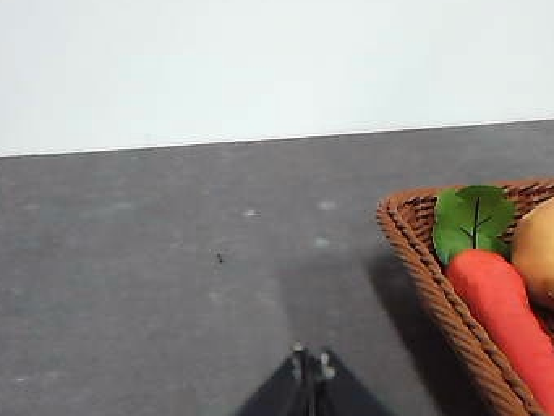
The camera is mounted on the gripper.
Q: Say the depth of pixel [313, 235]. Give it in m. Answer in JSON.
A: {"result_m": 0.553}
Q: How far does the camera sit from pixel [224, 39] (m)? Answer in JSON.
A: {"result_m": 0.726}
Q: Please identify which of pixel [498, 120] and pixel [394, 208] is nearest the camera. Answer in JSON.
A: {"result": "pixel [394, 208]"}
